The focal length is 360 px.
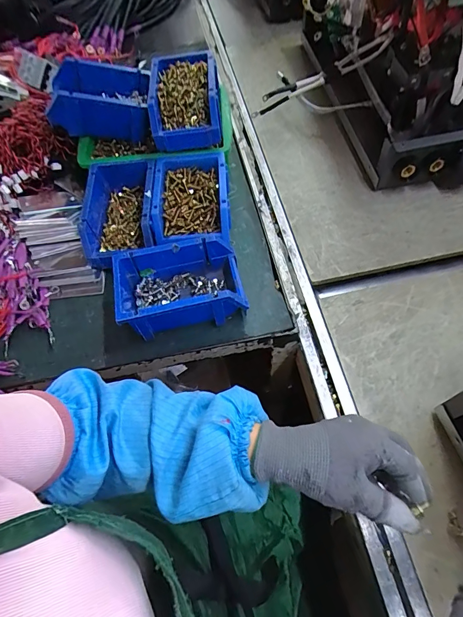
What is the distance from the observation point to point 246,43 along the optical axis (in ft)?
3.011

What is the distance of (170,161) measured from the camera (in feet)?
1.870

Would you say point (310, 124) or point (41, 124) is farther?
point (310, 124)

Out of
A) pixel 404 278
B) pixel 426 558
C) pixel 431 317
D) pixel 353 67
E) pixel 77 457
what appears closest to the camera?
pixel 77 457

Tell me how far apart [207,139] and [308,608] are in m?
0.702

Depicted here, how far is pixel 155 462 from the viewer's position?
12.17 inches

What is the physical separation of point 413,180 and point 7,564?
686 millimetres

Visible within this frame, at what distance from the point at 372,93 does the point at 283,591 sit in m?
0.813

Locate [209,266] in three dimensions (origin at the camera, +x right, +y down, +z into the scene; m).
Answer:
(-0.031, -0.061, 0.519)

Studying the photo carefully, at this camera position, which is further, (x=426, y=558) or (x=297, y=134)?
(x=297, y=134)

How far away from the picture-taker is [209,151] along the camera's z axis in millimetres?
569

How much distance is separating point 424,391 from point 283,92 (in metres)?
0.576

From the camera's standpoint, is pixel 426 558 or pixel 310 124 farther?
pixel 310 124

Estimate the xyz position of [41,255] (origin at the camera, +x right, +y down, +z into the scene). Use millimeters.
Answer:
(-281, -79, 535)

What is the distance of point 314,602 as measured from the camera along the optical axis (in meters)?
0.513

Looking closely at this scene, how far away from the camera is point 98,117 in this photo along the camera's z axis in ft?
1.926

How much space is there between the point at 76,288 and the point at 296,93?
0.541 metres

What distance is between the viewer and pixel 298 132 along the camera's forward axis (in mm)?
713

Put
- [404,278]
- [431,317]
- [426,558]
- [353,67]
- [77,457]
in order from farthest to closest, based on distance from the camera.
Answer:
[353,67] > [404,278] > [431,317] > [426,558] > [77,457]

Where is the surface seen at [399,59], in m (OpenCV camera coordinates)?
(0.272, -0.404, 0.587)

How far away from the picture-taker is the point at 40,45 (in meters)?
0.846

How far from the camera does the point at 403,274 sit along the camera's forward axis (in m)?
0.555

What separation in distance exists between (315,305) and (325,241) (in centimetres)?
11.8
